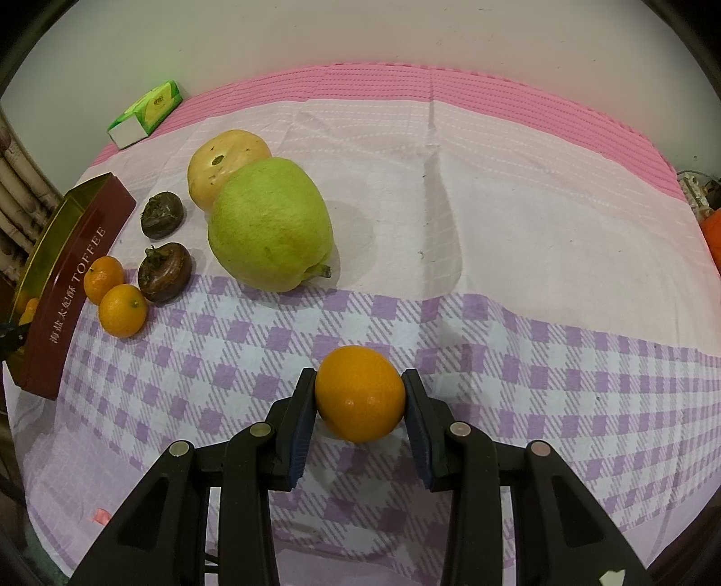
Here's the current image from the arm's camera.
sensor-to-surface at (x=214, y=333) distance (centimetres): 14.5
farther item, the surface at (x=320, y=360) vs the surface at (x=363, y=84): surface at (x=363, y=84)
the surface at (x=518, y=485) camera distance (centimetres): 6.1
camera-nearest of the surface at (x=301, y=148) and the surface at (x=234, y=263): surface at (x=234, y=263)
lens-to-surface at (x=373, y=164) distance (centimetres): 19.3
dist the surface at (x=320, y=360) to the surface at (x=301, y=148) (centimetres): 18.4
3D dist the surface at (x=234, y=263) to the surface at (x=373, y=164) (centimetres): 13.6
